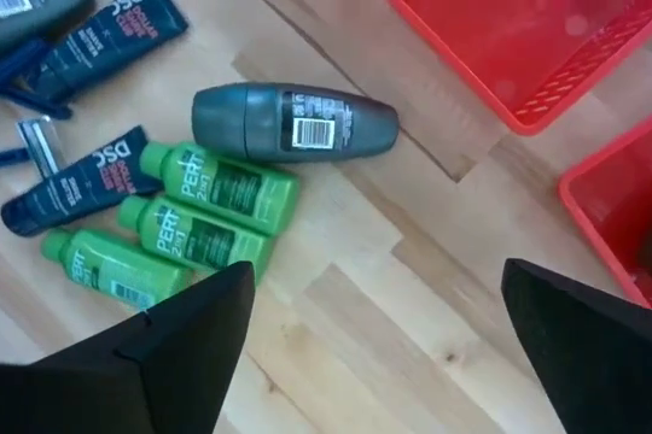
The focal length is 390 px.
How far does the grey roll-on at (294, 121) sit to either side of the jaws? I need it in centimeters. 4 centimeters left
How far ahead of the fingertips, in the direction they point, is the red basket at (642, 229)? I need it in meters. 0.11 meters
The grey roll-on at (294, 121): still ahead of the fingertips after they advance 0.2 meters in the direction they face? no
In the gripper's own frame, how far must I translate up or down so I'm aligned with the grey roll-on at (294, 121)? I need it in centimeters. 3 centimeters up
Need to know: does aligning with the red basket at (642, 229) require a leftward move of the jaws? no
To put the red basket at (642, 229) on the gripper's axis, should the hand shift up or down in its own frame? down
